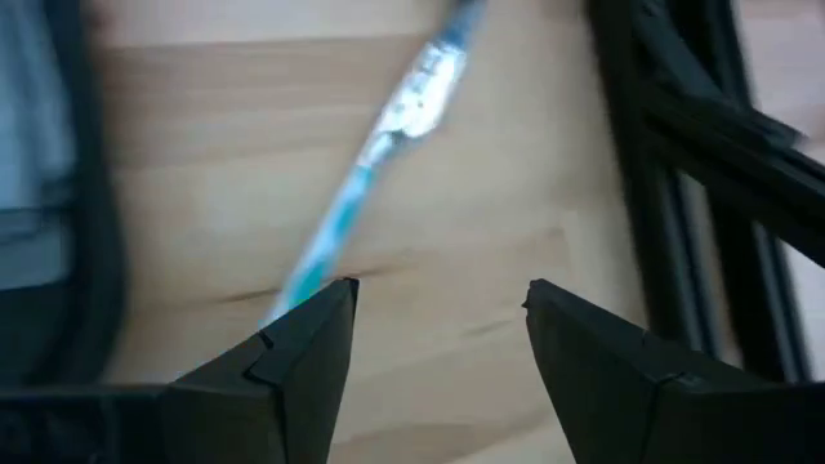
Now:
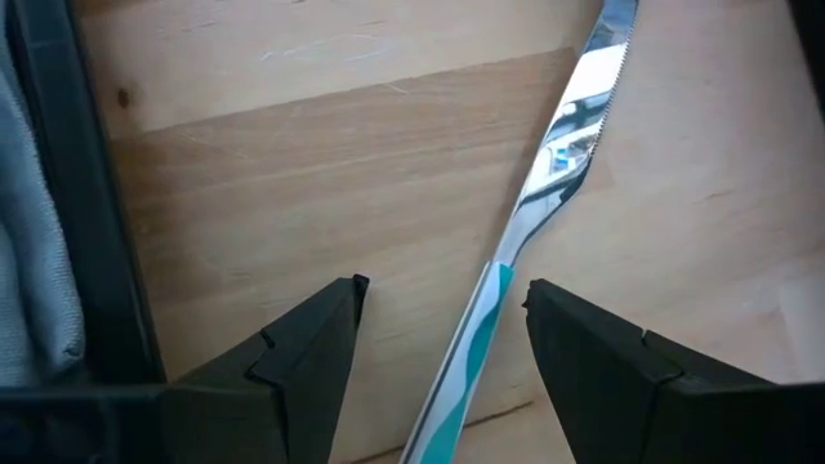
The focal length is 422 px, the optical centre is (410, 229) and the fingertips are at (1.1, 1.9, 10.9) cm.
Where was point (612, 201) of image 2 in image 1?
[451, 142]
